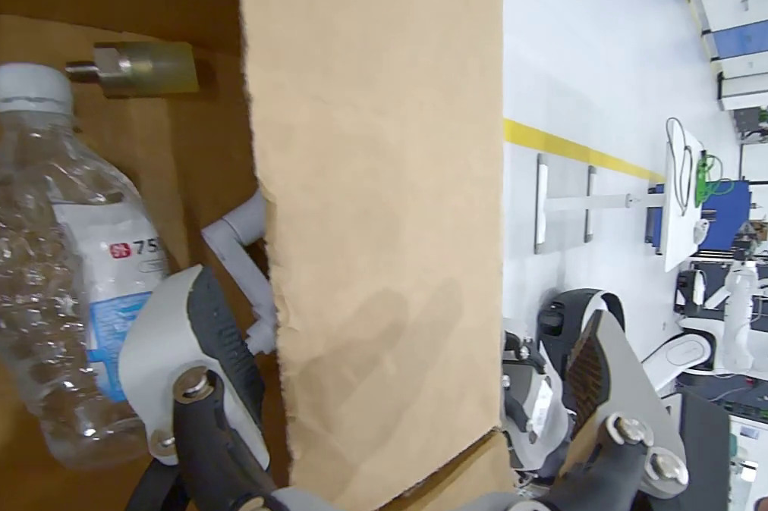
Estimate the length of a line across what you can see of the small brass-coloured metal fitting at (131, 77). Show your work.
Real size ~ 2.7 cm
Opposite edges: (131, 41), (132, 97)
Size in pixels = sqrt((132 - 131)**2 + (97 - 41)**2) = 56 px
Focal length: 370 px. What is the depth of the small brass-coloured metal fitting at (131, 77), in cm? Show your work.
Distance = focal length * real size / size in pixels = 370 * 2.7 / 56 = 17.8 cm
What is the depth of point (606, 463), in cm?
7.3
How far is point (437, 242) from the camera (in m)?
0.147
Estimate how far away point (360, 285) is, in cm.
12.4
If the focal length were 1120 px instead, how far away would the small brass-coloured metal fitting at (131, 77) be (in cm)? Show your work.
Distance = focal length * real size / size in pixels = 1120 * 2.7 / 56 = 54.0 cm
